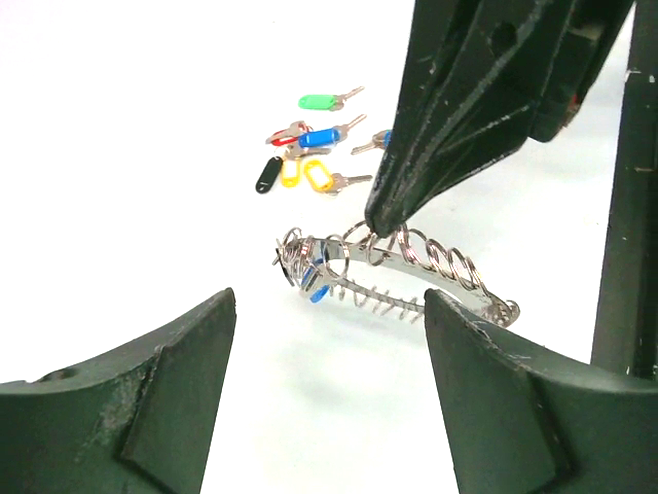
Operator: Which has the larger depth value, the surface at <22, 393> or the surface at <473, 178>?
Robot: The surface at <473, 178>.
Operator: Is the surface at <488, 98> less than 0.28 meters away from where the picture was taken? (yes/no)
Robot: Yes.
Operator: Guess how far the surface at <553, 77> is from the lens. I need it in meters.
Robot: 0.151 meters.
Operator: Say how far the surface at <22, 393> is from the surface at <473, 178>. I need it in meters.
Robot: 0.416 meters.
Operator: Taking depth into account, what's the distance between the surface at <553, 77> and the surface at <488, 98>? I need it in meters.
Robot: 0.025 meters.
